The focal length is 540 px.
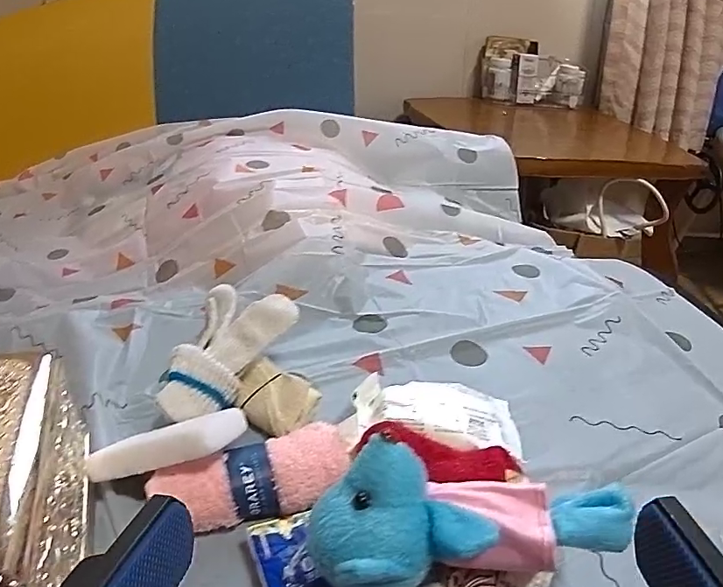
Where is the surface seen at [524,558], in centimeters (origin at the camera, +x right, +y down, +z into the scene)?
(6.8, 11.2, 20.0)

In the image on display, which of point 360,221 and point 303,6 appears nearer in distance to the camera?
point 360,221

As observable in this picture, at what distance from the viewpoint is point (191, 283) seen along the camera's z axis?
55.2 centimetres

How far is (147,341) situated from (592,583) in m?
0.398

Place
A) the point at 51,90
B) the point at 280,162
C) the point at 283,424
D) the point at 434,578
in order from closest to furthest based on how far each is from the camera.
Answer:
the point at 434,578, the point at 283,424, the point at 280,162, the point at 51,90

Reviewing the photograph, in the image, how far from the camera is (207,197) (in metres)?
0.621

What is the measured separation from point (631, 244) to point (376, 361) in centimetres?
79.8

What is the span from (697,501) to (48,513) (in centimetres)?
39.4

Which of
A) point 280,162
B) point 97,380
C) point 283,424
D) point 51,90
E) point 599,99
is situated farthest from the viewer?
point 599,99

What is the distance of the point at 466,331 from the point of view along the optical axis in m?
0.470

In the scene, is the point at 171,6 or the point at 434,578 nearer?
the point at 434,578

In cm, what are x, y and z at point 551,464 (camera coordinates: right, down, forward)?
(12.9, 11.6, 33.7)

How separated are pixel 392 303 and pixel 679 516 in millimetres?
423

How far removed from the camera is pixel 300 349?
449 mm

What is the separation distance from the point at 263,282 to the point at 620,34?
1227 mm

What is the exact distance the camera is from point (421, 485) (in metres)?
0.223

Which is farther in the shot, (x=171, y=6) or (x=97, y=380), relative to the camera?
(x=171, y=6)

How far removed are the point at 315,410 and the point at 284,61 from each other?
2.527ft

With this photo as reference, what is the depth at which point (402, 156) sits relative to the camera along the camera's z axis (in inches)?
31.23

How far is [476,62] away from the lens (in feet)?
4.284

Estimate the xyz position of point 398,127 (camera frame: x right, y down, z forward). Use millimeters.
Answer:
(54, -260, 813)

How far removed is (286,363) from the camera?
1.426 feet

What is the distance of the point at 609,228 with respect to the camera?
972 mm
